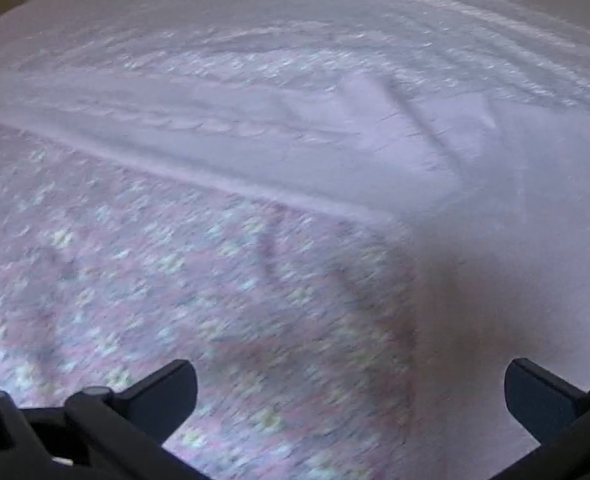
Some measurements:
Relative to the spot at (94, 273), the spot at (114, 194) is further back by 1.7 inches.
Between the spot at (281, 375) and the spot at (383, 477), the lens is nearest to the spot at (383, 477).
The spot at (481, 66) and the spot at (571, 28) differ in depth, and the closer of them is the spot at (481, 66).
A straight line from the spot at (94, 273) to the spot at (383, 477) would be 6.8 inches long.
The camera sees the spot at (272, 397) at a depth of 7.8 inches.
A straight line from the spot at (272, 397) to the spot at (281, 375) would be 0.5 inches long.
